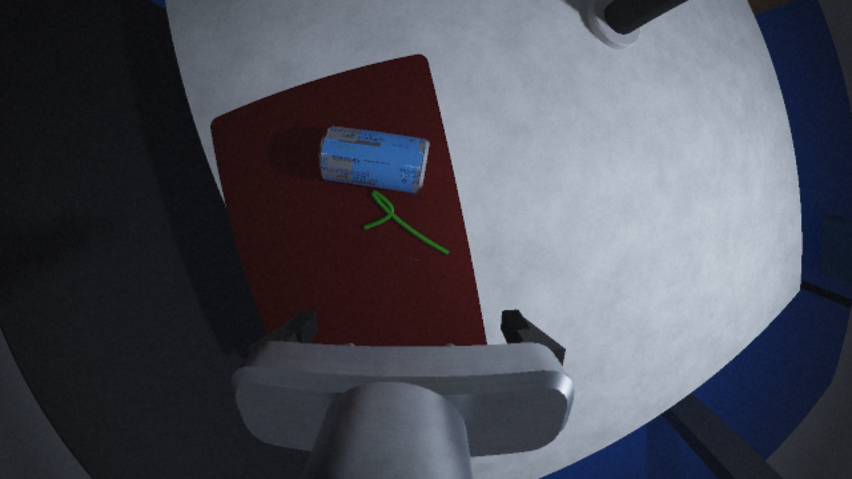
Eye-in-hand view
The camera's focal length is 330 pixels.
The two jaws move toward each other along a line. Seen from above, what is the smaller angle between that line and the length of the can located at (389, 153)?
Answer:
10 degrees
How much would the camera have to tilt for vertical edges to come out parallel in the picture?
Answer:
79 degrees
